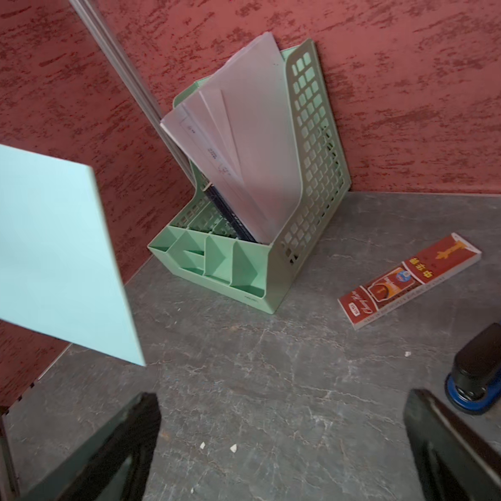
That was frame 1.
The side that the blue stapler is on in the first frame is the right.
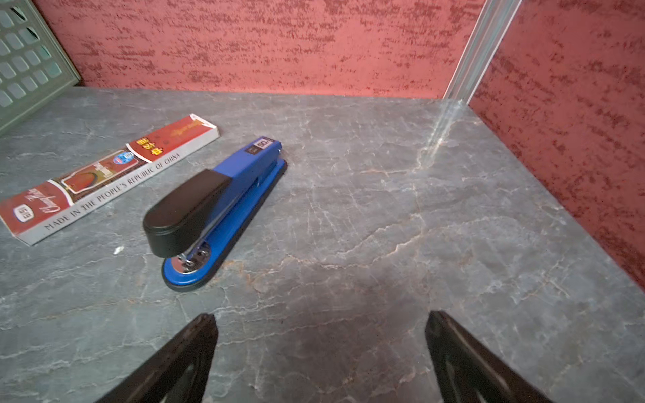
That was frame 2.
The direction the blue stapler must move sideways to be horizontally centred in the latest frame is right.
